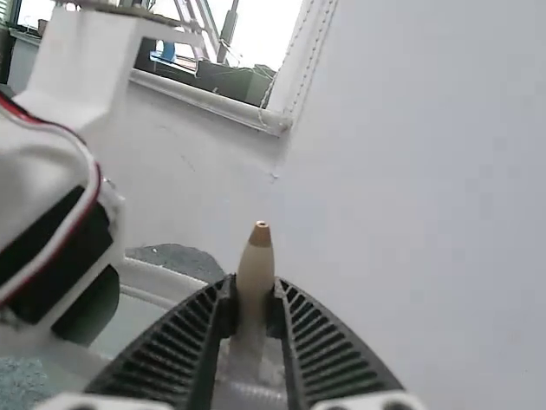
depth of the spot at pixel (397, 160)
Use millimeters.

433 mm

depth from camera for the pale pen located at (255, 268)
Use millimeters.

119 mm

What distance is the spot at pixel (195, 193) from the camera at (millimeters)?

654 mm

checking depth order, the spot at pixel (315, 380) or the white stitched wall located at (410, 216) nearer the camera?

the spot at pixel (315, 380)

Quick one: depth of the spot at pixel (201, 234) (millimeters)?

644 mm

